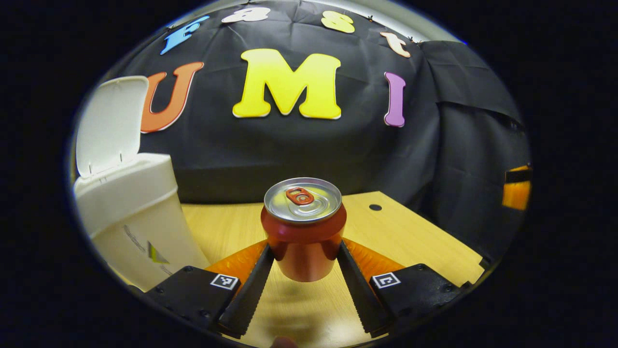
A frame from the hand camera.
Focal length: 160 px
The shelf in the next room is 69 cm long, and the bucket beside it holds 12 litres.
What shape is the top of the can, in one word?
Round
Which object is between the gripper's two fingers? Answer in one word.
Can
Which has the larger depth value, the spot at (343, 154) or the wooden desktop @ (410, 231)? Use a full sentence.
Between the spot at (343, 154) and the wooden desktop @ (410, 231), the object deeper in the scene is the spot at (343, 154).
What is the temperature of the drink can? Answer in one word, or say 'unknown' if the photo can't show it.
Unknown
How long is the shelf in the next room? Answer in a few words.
69 cm
I want the depth gap: how far behind the spot at (263, 241) is the spot at (205, 84)? Use millimeters. Use a full sentence.
From the viewpoint, the spot at (205, 84) is farther than the spot at (263, 241) by approximately 191 mm.
